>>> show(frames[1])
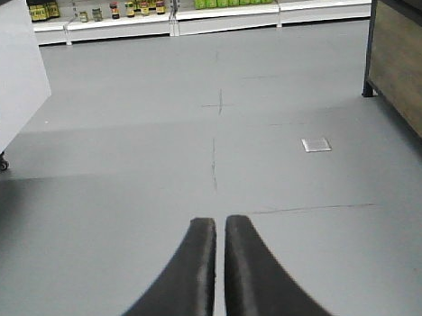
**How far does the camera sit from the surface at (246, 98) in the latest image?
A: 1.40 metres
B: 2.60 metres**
B

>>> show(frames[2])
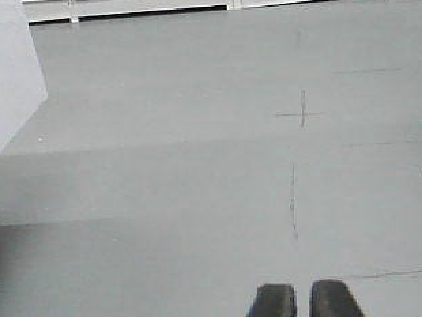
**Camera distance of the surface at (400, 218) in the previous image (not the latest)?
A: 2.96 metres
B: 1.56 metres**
B

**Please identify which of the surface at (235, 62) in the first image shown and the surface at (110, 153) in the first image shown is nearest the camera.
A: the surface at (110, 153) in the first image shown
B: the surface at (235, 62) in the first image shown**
A

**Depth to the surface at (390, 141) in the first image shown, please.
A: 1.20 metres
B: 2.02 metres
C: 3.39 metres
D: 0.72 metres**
B

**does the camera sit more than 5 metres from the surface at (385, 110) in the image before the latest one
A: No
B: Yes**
A

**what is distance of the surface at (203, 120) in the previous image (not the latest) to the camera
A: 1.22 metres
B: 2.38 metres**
B

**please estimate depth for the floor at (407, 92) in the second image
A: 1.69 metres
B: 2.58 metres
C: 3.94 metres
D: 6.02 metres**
B

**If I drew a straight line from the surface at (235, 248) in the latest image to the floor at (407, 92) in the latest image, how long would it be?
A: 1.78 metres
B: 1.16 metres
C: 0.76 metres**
B

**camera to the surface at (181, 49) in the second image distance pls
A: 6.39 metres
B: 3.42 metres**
B

